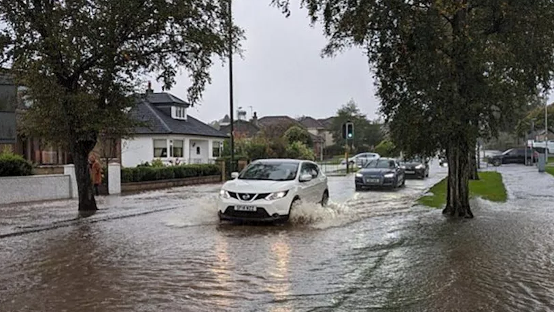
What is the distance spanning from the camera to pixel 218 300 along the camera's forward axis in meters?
7.23

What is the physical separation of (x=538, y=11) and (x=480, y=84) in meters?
2.18

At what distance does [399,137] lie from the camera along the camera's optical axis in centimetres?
1478

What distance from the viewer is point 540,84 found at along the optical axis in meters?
15.3

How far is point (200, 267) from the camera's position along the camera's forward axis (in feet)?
30.6

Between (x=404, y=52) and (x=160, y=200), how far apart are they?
12351 millimetres

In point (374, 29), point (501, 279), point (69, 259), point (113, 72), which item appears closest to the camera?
point (501, 279)

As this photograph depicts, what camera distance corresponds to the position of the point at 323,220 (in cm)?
1509

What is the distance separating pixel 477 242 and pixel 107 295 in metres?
7.19

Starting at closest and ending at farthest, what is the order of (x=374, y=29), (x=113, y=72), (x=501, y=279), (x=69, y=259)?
1. (x=501, y=279)
2. (x=69, y=259)
3. (x=374, y=29)
4. (x=113, y=72)

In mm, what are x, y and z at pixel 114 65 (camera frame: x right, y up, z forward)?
(-4255, 2370, 16506)

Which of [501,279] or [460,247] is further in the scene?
[460,247]

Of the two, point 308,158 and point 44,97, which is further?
point 308,158

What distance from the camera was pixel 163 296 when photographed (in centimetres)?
746

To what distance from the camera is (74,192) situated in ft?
80.1

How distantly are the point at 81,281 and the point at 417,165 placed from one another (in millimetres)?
30929

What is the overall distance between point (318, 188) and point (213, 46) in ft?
16.0

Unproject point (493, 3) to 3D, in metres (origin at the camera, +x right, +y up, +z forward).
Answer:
(5.14, 3.64, 14.00)

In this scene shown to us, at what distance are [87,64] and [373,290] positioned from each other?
1158 centimetres

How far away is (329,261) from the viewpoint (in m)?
9.73

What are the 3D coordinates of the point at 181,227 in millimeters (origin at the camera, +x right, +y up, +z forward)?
(-2227, -1672, 14370)

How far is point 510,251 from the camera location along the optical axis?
10438mm

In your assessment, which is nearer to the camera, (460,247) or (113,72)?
(460,247)
